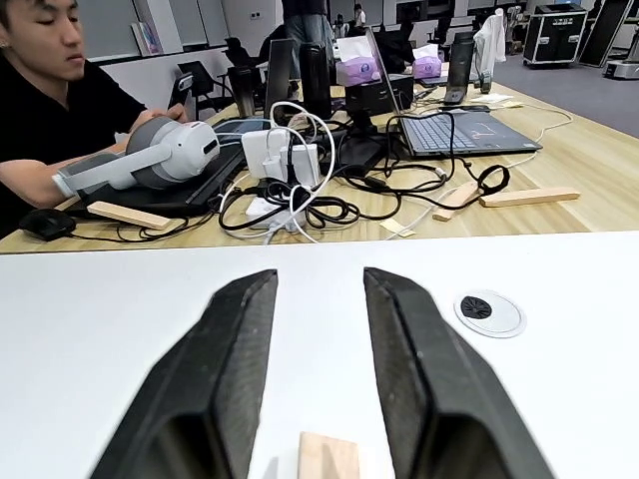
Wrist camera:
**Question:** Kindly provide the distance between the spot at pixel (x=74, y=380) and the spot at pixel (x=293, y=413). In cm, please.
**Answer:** 18.1

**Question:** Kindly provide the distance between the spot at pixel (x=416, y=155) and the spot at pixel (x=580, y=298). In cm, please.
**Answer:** 35.2

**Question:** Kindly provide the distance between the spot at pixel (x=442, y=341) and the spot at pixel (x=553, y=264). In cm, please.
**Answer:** 28.7

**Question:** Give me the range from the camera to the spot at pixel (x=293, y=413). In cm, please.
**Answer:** 20.0

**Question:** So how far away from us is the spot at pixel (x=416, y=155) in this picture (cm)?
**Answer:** 52.3

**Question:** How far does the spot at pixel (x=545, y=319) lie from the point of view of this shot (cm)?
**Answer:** 23.3

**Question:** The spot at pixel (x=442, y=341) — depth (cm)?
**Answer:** 6.2

